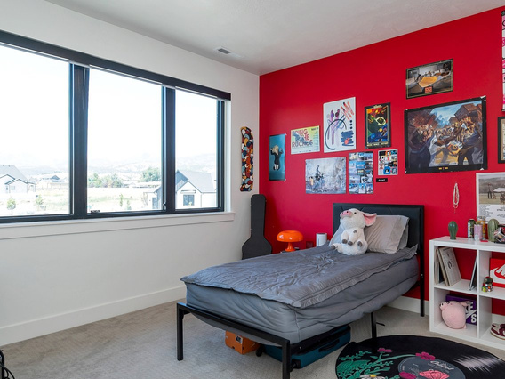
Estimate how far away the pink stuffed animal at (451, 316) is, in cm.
312.3
